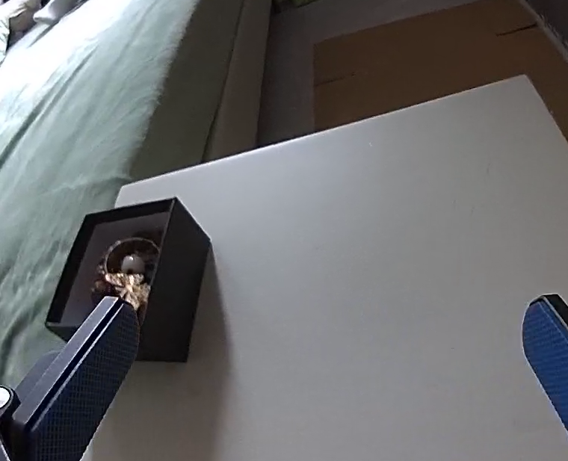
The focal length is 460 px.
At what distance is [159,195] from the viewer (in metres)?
0.464

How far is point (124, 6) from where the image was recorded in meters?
1.010

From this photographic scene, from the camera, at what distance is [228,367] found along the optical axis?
0.317 m

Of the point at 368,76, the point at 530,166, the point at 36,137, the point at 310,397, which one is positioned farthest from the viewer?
the point at 368,76

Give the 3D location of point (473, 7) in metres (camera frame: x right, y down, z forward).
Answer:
(0.573, -0.672, 1.202)

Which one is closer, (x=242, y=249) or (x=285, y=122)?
(x=242, y=249)

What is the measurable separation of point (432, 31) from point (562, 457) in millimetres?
1265

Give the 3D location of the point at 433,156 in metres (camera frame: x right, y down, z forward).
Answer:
(0.120, -0.059, 0.357)

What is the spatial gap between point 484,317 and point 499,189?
10.3 centimetres

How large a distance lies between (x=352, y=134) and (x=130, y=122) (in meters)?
0.343

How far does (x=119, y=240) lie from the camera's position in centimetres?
40.5

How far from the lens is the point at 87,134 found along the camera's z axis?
2.058 ft

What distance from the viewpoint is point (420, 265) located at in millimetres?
306

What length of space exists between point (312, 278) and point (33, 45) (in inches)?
52.19

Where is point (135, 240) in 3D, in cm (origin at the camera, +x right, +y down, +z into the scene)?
(-12.5, 1.0, 37.8)

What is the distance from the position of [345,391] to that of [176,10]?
0.824 m

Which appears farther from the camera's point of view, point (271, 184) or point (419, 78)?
point (419, 78)

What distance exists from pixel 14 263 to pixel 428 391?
0.483 metres

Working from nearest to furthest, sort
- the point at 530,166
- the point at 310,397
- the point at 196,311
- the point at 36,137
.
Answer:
the point at 310,397
the point at 530,166
the point at 196,311
the point at 36,137

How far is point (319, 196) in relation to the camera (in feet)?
1.249

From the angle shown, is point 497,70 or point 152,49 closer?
point 152,49

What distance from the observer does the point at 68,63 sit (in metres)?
0.900

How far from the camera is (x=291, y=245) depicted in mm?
363
